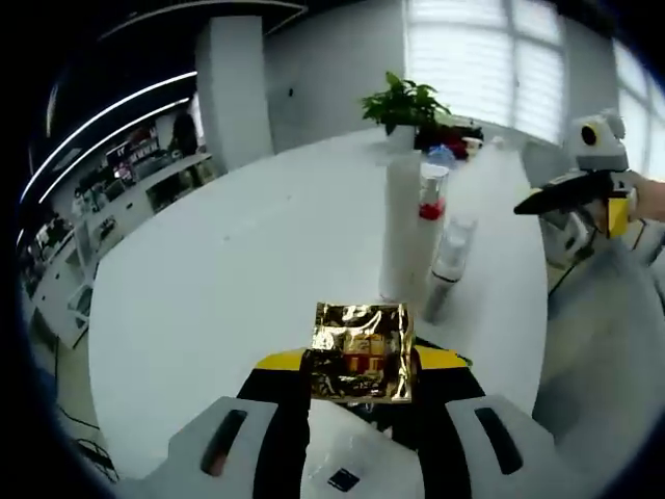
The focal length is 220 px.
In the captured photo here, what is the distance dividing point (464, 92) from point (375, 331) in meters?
2.38

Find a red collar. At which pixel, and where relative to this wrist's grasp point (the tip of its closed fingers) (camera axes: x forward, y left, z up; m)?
(431, 203), offset (0.085, -0.081, 0.104)

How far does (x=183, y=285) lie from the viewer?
317 millimetres

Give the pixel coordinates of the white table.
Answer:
(229, 281)

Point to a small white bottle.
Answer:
(450, 250)

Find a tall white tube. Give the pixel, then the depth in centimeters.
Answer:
[403, 229], 18.7 centimeters

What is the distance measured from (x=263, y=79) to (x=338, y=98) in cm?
100.1

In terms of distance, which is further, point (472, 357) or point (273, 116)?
point (273, 116)

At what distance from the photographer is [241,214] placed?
1.660 ft

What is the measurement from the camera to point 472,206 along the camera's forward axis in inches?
19.18

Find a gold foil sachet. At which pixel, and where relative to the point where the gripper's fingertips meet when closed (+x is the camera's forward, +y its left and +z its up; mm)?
(362, 351), offset (-5, -7, -5)

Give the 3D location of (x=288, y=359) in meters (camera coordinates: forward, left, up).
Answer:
(0.094, 0.031, -0.049)

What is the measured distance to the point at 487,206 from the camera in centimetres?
48.9

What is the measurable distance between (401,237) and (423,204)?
48mm

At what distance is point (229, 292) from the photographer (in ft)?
1.00

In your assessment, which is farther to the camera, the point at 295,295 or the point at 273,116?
the point at 273,116

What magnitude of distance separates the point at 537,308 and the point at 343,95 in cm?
279.6

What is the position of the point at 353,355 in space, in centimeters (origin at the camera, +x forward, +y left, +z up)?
(11.9, 0.0, -5.7)

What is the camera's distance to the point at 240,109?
6.212 ft

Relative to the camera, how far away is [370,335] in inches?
4.93

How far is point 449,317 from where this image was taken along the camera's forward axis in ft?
0.84

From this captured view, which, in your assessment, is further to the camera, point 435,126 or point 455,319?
point 435,126
